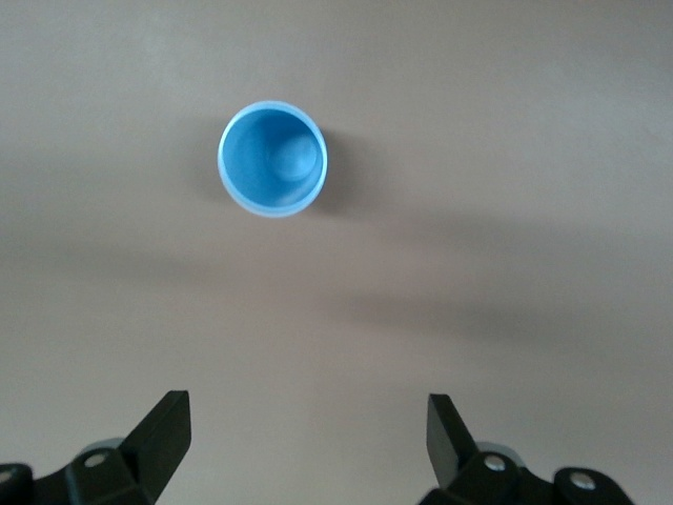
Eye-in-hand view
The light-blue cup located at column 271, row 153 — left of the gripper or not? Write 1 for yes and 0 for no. 1
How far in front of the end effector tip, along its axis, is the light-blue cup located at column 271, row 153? Approximately 9.4 in
